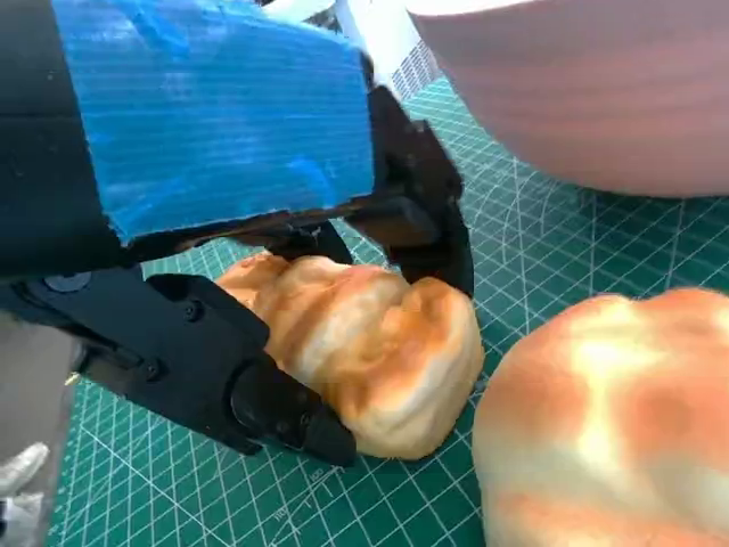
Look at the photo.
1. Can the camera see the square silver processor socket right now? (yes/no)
no
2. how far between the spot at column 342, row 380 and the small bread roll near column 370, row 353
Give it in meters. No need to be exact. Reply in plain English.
As the crow flies, the spot at column 342, row 380 to the small bread roll near column 370, row 353 is 0.01 m.
